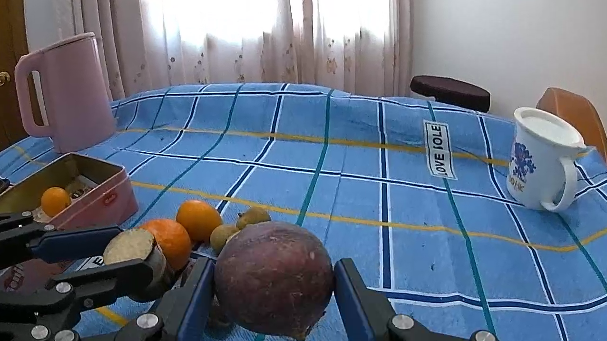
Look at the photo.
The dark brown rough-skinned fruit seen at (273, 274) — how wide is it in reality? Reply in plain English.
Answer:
That'd be about 0.046 m.
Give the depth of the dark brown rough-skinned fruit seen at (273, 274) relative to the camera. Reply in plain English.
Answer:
About 0.098 m from the camera.
